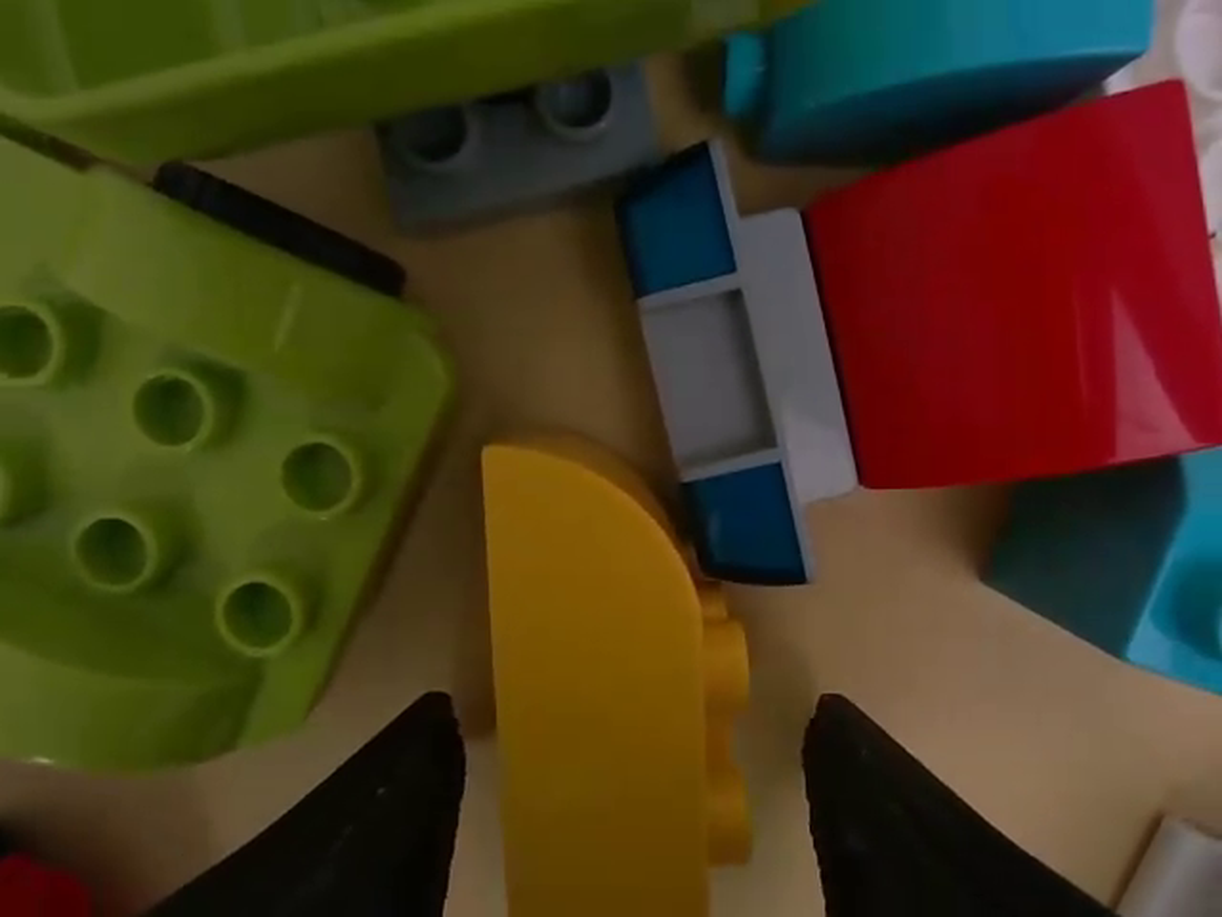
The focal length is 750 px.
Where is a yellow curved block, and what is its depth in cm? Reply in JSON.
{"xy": [596, 669], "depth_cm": 6.7}
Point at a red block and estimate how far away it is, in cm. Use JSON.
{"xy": [1022, 287], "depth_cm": 6.9}
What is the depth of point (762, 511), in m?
0.083
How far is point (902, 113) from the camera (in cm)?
7.7
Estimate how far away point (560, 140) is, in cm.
8.4
